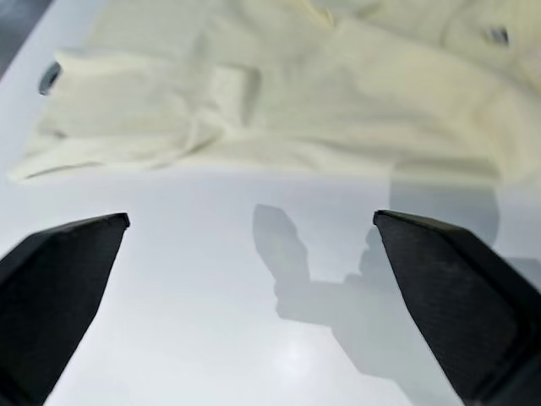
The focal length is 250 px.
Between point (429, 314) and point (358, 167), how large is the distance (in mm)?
112

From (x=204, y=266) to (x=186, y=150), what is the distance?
0.098m

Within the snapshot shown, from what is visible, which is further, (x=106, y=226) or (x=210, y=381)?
(x=210, y=381)

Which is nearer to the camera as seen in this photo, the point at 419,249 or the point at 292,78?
the point at 419,249

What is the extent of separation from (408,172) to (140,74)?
0.908 feet

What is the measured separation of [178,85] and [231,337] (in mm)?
224

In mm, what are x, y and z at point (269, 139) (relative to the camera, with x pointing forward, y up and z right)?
(191, 56, -1)

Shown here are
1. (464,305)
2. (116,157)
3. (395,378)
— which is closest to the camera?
(464,305)

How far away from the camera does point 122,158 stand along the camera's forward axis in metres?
0.237

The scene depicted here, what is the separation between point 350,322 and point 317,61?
19.0 cm

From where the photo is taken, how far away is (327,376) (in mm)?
134

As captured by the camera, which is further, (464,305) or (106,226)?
(106,226)

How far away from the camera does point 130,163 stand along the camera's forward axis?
231 millimetres

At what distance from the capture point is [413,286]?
76mm

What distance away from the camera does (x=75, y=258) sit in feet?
0.232

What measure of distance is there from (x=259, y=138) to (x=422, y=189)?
11.5 centimetres

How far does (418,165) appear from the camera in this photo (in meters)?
0.155

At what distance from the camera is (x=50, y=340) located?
2.42 inches

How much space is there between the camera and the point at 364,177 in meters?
0.161

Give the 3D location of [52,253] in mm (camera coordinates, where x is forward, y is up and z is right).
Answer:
(63, -9, -53)

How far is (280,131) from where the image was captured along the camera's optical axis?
190 mm

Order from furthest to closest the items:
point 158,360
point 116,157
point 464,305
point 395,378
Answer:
1. point 116,157
2. point 158,360
3. point 395,378
4. point 464,305

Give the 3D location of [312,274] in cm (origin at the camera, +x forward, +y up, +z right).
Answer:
(15.5, -3.6, 2.6)
